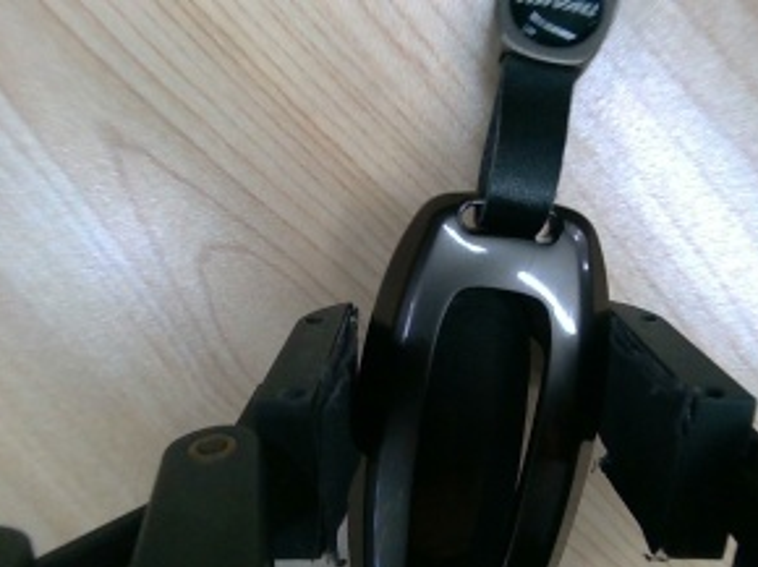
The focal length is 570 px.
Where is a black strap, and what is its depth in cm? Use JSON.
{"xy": [524, 150], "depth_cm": 7.9}
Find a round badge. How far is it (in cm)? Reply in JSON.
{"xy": [547, 30], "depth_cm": 8.3}
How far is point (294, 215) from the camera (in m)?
0.118
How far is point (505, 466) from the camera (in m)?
0.084
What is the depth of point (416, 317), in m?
0.079
